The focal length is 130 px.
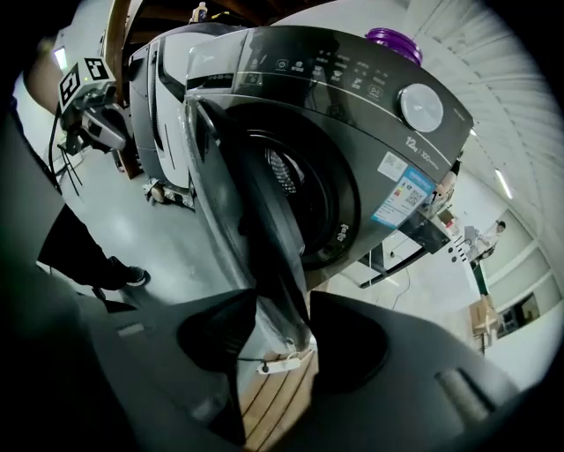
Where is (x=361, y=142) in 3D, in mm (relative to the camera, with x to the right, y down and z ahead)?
(111, -116, 152)

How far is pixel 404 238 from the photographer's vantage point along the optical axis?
1.349 metres

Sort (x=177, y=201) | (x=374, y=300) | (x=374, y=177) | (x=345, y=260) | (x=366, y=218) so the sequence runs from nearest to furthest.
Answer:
(x=374, y=177) → (x=366, y=218) → (x=345, y=260) → (x=177, y=201) → (x=374, y=300)

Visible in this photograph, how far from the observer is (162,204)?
2.609 ft

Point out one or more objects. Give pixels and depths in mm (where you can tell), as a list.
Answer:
- purple round lid (394,40)
- door (256,213)
- dark front-loading washing machine (361,116): 130 mm

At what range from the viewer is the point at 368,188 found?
0.618ft

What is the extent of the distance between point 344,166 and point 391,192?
8.8 centimetres

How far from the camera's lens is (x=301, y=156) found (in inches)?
8.33

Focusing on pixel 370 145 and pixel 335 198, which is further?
pixel 335 198

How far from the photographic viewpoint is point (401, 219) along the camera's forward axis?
19.6cm

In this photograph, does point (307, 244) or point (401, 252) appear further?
point (401, 252)

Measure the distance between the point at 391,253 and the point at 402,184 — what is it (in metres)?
1.851

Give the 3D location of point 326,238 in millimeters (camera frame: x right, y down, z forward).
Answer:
(107, 32, 314)

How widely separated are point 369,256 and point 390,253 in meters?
1.014

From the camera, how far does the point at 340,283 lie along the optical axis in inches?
42.09

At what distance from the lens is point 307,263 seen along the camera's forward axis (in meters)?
0.414

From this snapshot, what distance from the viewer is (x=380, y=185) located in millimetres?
177

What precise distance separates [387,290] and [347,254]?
4.528ft
